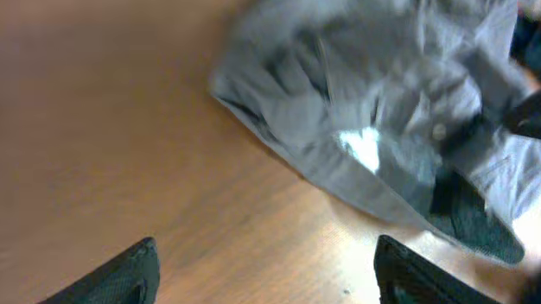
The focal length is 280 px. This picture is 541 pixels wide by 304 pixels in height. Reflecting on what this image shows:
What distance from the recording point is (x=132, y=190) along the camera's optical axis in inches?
10.32

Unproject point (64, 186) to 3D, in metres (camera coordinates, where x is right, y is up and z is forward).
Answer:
(-0.183, -0.031, 0.245)

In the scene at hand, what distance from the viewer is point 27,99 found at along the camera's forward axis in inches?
9.73

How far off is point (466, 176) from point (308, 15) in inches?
9.98

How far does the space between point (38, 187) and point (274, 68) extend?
0.801 ft

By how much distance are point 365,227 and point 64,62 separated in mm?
361

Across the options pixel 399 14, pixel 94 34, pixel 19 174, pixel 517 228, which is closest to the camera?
pixel 19 174

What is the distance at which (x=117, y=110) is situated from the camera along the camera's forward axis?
10.59 inches

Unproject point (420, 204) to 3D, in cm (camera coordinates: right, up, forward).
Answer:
(19.0, -6.6, 35.5)

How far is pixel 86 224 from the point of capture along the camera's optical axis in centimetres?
24.6

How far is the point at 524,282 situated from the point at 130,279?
0.535 m

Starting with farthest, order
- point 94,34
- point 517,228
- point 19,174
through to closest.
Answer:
point 517,228, point 94,34, point 19,174

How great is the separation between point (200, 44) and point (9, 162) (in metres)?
0.205

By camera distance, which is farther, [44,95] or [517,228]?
[517,228]

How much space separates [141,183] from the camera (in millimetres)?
265

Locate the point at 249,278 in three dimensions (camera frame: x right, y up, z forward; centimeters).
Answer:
(-2.1, -12.8, 28.2)

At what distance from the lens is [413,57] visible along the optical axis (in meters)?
0.289

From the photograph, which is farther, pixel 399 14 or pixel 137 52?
pixel 399 14

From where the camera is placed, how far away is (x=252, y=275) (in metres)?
0.284

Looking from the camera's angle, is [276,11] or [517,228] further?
[517,228]

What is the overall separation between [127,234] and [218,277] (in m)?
0.095

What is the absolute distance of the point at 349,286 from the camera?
0.315 m

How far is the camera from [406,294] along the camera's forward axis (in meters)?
0.078
